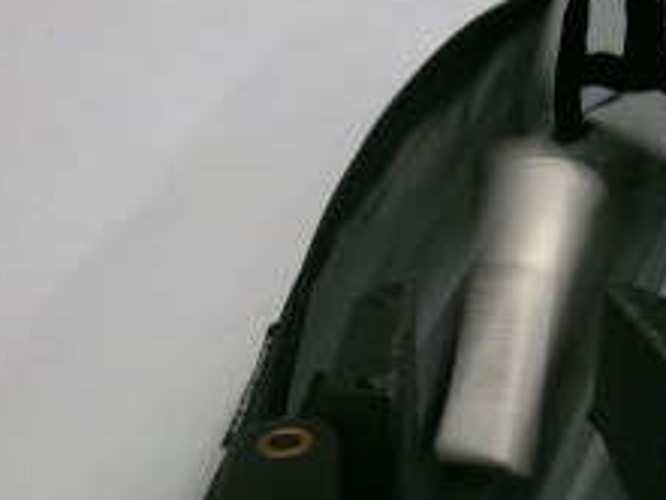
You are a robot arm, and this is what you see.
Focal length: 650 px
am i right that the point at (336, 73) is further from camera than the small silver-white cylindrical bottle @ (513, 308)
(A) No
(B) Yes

B

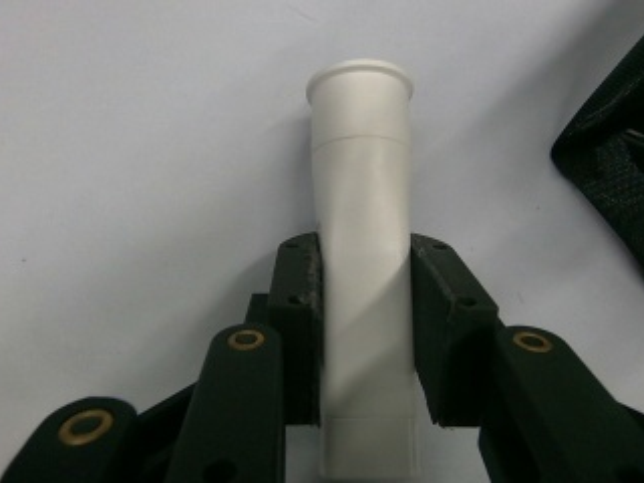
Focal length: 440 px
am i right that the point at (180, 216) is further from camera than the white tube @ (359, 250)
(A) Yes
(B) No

A

